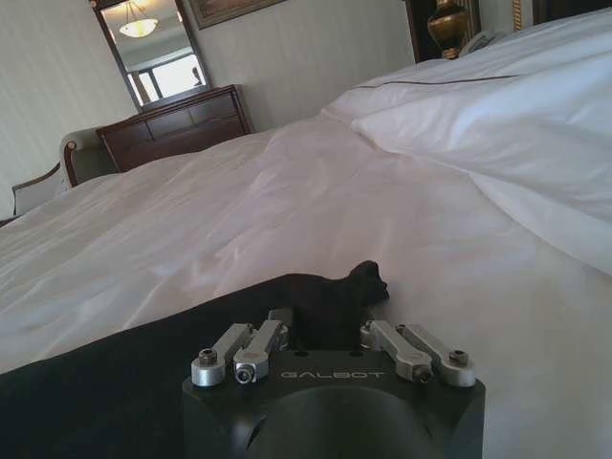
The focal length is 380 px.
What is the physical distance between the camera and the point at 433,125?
19.92 inches

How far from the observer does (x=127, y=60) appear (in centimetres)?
317.5

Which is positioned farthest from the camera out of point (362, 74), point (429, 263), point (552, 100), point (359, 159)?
point (362, 74)

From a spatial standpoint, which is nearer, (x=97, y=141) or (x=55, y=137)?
(x=97, y=141)

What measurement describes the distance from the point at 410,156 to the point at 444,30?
1893 mm

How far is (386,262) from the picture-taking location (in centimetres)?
30.1

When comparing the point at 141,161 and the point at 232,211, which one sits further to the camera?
the point at 141,161

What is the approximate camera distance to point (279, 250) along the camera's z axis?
1.193ft

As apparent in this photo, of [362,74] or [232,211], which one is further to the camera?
[362,74]

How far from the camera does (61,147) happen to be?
2738 mm

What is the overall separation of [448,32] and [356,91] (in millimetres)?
1281

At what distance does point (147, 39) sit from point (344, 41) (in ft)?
5.512

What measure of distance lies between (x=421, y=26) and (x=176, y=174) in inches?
114.30

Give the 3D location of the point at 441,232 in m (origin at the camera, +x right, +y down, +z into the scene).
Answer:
(0.121, 0.000, 0.324)

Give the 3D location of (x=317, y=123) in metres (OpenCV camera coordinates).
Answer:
(0.049, -0.330, 1.129)

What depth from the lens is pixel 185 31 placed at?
3.119 m

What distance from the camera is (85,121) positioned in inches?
132.27

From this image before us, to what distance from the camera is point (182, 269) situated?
1.420 ft

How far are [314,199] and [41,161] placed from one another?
389.9 centimetres

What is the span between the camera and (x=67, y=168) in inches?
109.25

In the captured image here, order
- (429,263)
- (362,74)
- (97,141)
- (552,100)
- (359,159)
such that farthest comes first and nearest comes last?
(362,74)
(97,141)
(359,159)
(552,100)
(429,263)

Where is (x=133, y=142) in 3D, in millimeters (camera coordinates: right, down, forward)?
(-1352, -725, 2992)

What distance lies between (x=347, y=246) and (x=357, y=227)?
0.033 metres
